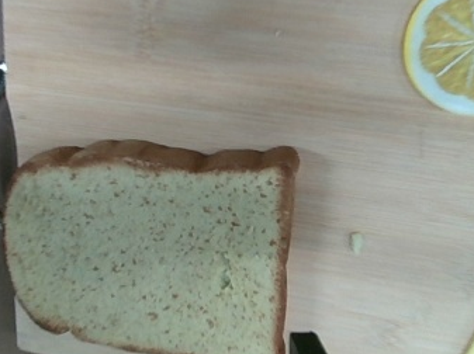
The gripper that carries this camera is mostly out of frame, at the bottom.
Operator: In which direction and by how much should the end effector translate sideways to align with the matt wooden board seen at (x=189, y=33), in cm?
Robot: right: 1.7 centimetres
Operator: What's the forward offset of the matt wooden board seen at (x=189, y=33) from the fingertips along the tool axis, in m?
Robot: 0.085 metres
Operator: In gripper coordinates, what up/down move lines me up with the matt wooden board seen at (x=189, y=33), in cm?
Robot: up: 10.0 centimetres
